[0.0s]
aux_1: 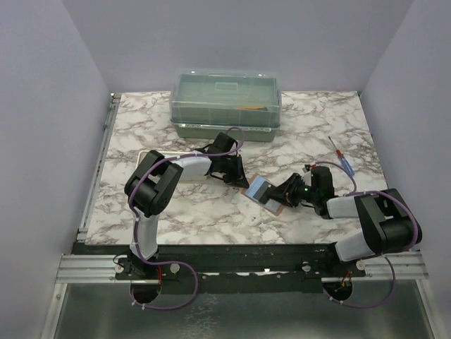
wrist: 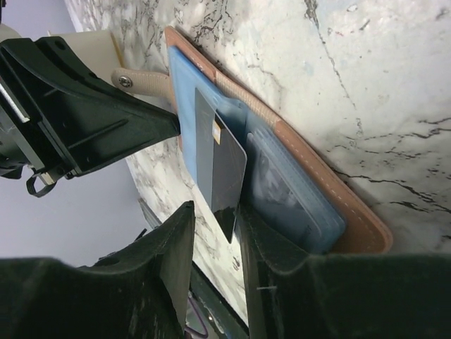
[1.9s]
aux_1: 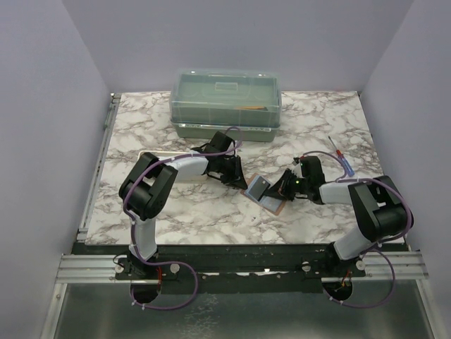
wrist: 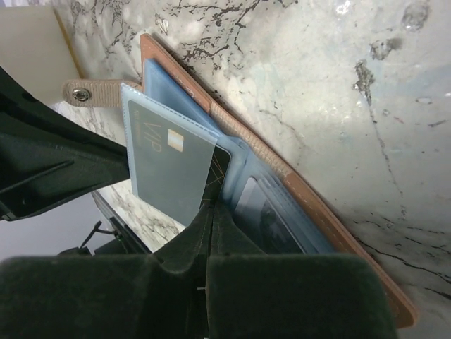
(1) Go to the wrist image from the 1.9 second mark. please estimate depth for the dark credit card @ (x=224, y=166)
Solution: That's 122 mm.
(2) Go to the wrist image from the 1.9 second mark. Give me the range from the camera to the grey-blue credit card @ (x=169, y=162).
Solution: 143 mm from the camera.
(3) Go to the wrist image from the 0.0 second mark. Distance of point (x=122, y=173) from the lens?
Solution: The depth is 791 mm.
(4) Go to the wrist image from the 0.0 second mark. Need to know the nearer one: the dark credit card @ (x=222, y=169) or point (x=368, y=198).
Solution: Point (x=368, y=198) is nearer.
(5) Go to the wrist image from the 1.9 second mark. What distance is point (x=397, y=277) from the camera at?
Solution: The depth is 85 mm.
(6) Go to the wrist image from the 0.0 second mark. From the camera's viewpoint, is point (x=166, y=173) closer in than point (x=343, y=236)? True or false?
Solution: false
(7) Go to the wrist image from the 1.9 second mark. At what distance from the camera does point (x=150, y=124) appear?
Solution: 130 mm.
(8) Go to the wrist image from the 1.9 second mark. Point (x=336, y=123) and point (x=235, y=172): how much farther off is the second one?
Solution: 41 mm.
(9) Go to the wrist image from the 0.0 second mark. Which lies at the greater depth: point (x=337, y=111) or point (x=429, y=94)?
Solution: Point (x=337, y=111), it's more distant.
